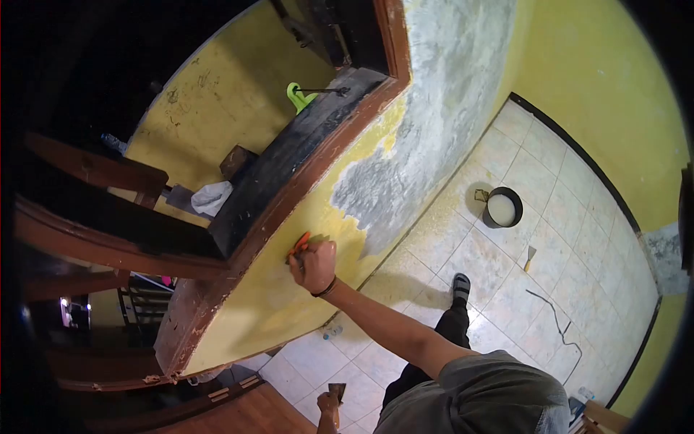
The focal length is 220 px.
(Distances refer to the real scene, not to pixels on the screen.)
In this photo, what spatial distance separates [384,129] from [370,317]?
0.35 meters

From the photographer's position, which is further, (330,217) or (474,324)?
(474,324)

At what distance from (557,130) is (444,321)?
1.84m

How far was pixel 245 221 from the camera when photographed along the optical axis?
298 mm

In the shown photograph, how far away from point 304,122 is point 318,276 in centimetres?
27.1

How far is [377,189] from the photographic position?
524mm

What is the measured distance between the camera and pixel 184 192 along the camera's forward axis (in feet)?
4.39

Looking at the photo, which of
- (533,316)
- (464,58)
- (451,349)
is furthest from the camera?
(533,316)

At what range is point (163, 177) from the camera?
1.15 m

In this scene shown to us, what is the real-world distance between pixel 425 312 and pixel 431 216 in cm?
59.5

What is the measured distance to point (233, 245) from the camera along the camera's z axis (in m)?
0.29

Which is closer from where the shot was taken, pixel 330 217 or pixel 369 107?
pixel 369 107

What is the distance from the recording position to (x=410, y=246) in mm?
1334

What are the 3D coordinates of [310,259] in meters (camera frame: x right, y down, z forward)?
(-0.080, 0.073, 0.386)

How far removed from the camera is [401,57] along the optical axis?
269 millimetres

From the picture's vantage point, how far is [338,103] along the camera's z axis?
1.004 ft

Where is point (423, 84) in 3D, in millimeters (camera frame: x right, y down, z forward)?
(130, -260, 362)

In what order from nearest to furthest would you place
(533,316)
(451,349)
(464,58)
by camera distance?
1. (451,349)
2. (464,58)
3. (533,316)

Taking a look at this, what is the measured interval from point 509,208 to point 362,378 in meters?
1.35

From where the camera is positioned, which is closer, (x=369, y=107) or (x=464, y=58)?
(x=369, y=107)

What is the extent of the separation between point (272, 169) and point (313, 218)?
12.6 centimetres

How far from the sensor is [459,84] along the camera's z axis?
0.48 metres

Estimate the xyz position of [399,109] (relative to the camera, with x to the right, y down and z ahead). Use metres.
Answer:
(0.080, -0.199, 0.368)
